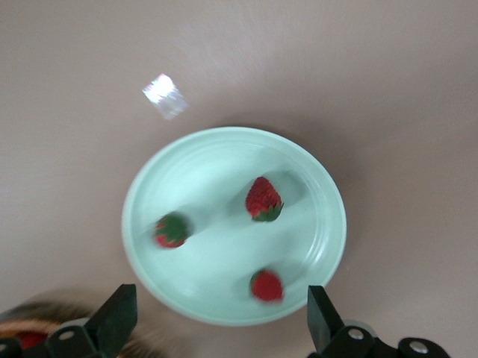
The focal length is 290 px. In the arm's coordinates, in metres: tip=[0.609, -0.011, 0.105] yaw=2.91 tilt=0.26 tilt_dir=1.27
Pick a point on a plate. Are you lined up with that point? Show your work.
Plate: pixel (234, 223)
Where the gripper would land: (232, 206)
Error right in the picture ≈ 0.002 m
Error up in the picture ≈ -0.017 m
Picture right, in the arm's axes = (cos(yaw), sin(yaw)) = (cos(2.91), sin(2.91)) = (-0.973, 0.230)
Picture up, in the arm's axes = (-sin(yaw), cos(yaw)) = (-0.230, -0.973)
Move = error right · picture right + error up · picture up = 0.002 · (-0.973, 0.230) + (-0.017) · (-0.230, -0.973) = (0.002, 0.017) m
New position = tip + move = (0.609, -0.011) + (0.002, 0.017) = (0.611, 0.006) m
Length of the move = √(0.002² + 0.017²) = 0.017 m
Lined up (within 0.02 m)? 0.017 < 0.02, so yes
